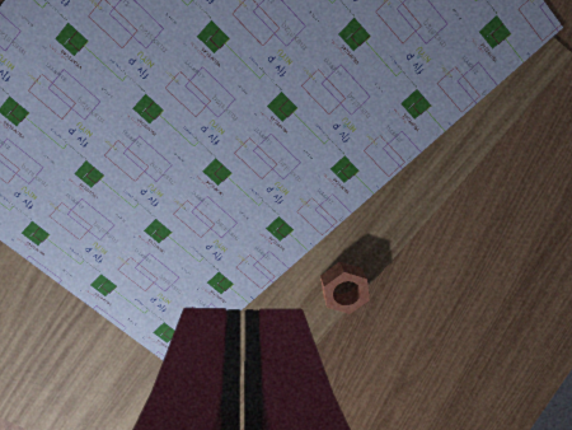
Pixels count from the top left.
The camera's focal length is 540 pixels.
Operator: how far left-right is the sheet of paper at (215, 96) relative to the hand
Use meters.
Robot: Left: 0.015 metres
Operator: I'm trying to aim at the spot at (169, 116) — tell me the sideways and up/down shift. Use meters.
Robot: Left: 0.040 metres, then up: 0.010 metres
Operator: How far must the fingertips go to be at the nut at (350, 297), in meters?
Robot: 0.242 metres
